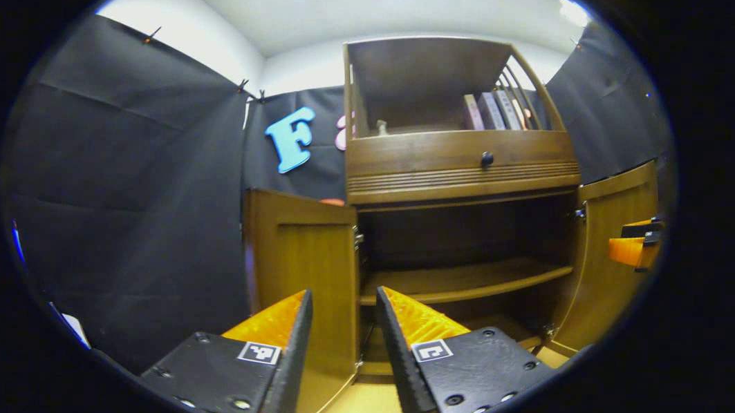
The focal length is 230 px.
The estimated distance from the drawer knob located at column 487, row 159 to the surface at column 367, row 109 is 23 inches.
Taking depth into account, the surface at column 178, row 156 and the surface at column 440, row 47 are 38 inches apart.
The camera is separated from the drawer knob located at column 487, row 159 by 14 inches.
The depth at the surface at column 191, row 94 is 22 inches.
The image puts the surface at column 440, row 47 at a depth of 19 inches.
